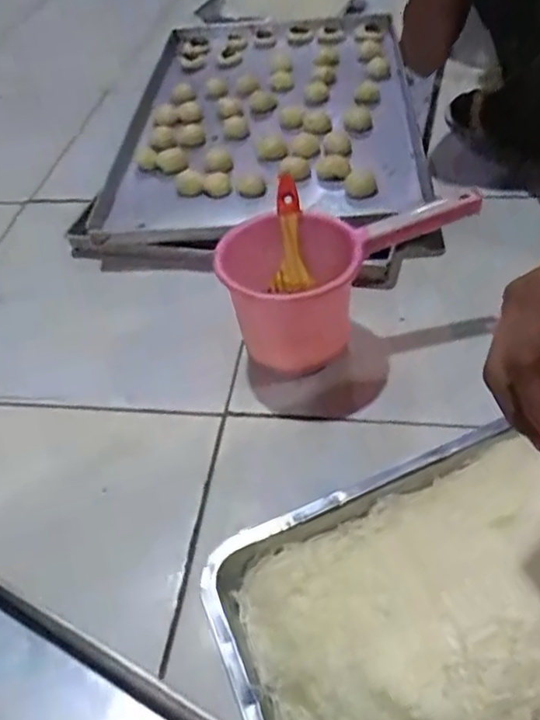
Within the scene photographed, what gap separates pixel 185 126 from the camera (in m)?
0.98

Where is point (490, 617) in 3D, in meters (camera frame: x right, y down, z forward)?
(0.135, 0.157, 0.374)

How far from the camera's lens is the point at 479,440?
0.53 metres

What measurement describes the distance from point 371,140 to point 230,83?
0.32 m

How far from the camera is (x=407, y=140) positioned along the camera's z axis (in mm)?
890

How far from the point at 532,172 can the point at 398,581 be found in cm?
60.6

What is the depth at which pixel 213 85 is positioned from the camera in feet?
3.56

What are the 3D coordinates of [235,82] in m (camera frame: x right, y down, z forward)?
(-0.060, -0.483, 1.056)

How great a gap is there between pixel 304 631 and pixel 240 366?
288mm

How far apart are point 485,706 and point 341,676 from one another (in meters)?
0.09

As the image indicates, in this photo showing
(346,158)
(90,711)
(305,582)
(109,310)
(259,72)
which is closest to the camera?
(90,711)

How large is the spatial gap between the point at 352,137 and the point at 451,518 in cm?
61.9

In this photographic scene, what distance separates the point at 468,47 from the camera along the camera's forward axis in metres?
1.10

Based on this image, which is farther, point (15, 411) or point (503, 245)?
point (503, 245)

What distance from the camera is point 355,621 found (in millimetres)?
416

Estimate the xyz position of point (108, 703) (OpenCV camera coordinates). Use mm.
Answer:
(-100, 212, 379)

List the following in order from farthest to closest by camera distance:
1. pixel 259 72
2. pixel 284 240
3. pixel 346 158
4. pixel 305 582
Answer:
pixel 259 72 > pixel 346 158 > pixel 284 240 > pixel 305 582

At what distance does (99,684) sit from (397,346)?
419 millimetres

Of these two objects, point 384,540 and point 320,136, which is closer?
point 384,540

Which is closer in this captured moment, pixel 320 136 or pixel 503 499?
pixel 503 499

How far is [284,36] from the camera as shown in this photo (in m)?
1.15

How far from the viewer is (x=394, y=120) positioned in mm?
925

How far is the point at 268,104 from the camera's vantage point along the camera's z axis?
100.5 centimetres
